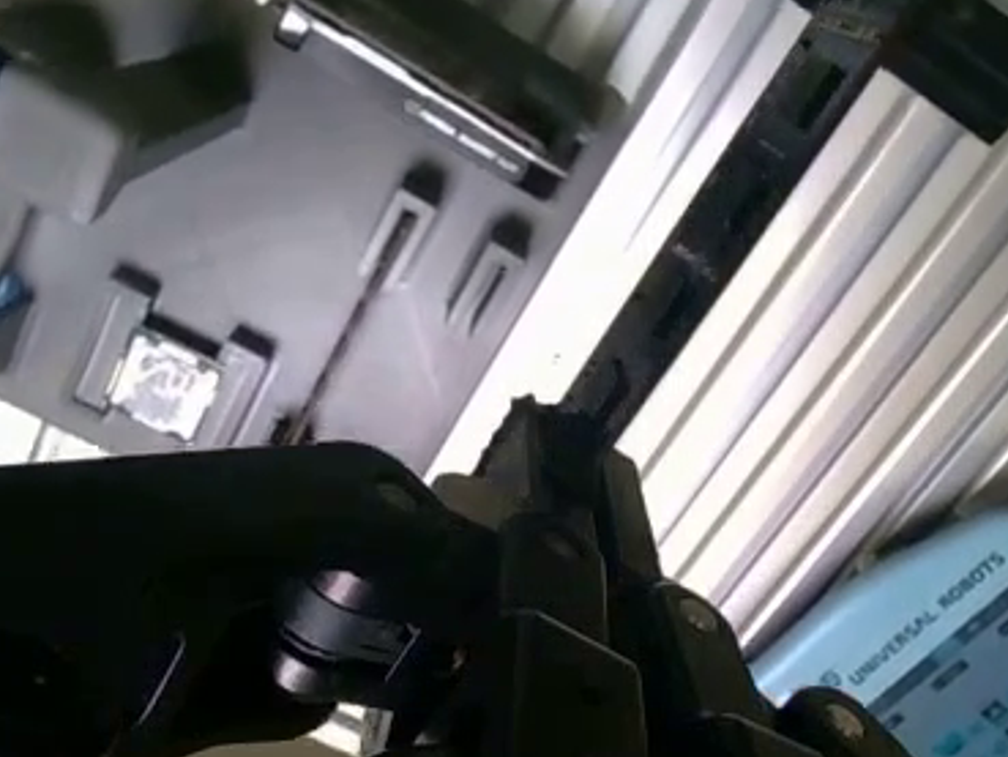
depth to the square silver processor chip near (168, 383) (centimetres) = 40.8
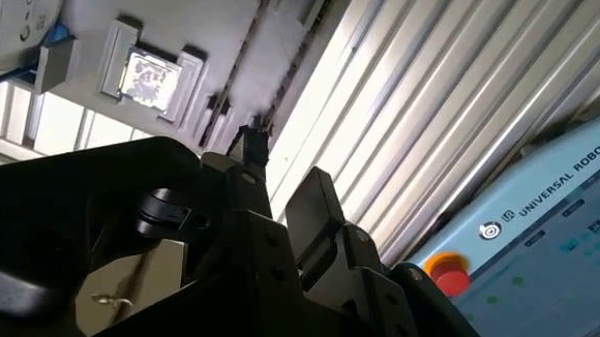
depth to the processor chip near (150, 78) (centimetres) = 28.5
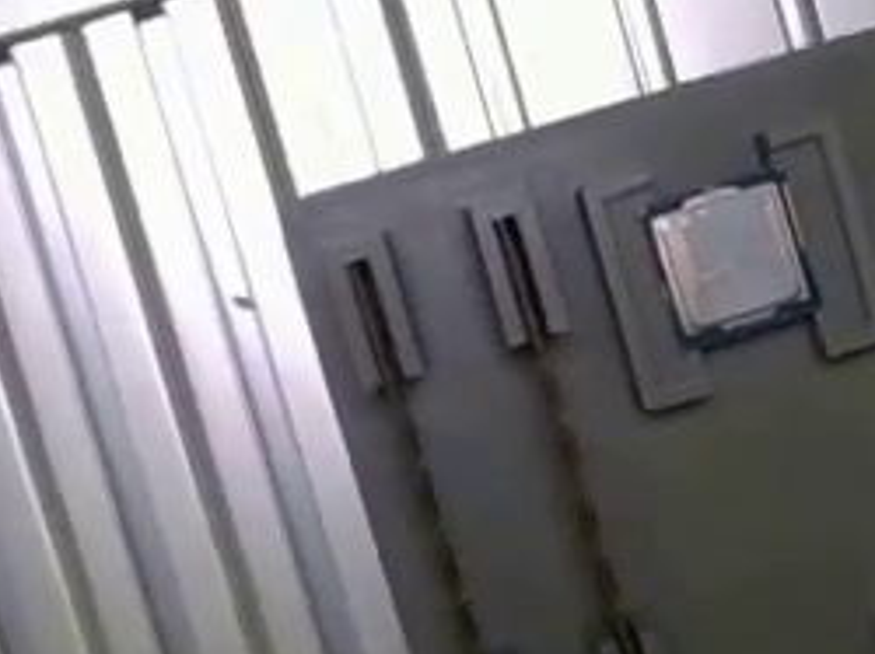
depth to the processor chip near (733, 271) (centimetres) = 33.7
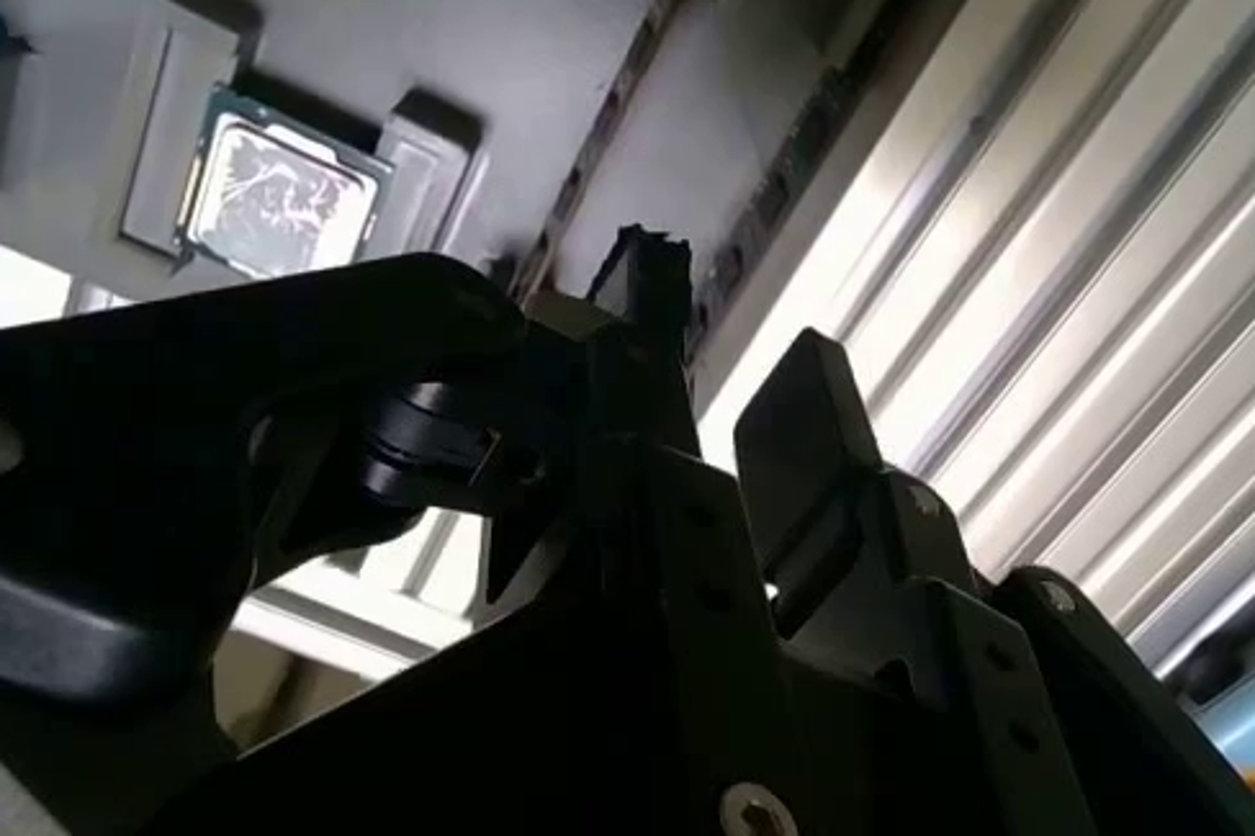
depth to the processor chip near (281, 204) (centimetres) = 20.6
